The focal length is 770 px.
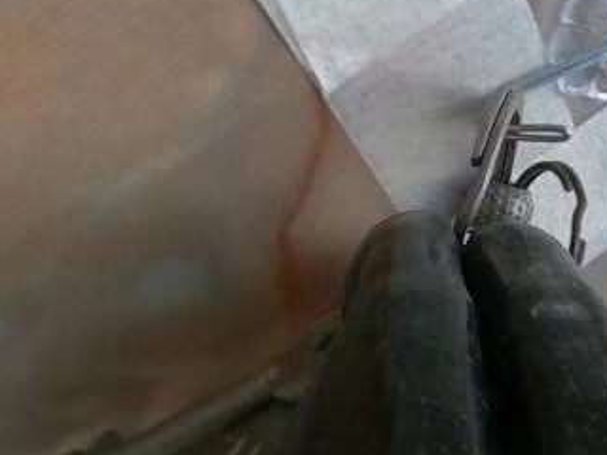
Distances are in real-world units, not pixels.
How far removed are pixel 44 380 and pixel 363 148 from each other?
6.1 cm

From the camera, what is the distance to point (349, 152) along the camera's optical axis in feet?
0.375

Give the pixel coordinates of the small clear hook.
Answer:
[571, 63]

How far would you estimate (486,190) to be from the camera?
12.2 cm

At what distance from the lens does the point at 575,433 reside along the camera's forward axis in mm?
59

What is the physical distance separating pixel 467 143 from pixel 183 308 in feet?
0.170

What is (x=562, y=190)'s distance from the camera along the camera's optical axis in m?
0.132

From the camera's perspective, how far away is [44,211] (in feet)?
0.349

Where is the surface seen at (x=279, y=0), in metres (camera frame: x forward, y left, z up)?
(0.098, 0.003, 0.029)

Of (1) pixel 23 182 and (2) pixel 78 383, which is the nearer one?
(1) pixel 23 182

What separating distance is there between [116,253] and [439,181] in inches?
1.99

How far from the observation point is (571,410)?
0.196 feet

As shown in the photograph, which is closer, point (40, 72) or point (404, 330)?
point (404, 330)

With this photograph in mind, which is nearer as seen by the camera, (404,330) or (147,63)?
(404,330)

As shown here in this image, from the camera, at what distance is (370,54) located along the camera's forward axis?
106mm

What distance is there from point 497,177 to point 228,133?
0.047 meters

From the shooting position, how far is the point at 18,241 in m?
0.108

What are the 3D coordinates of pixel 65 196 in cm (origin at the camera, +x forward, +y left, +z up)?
(10.6, 3.1, 0.4)
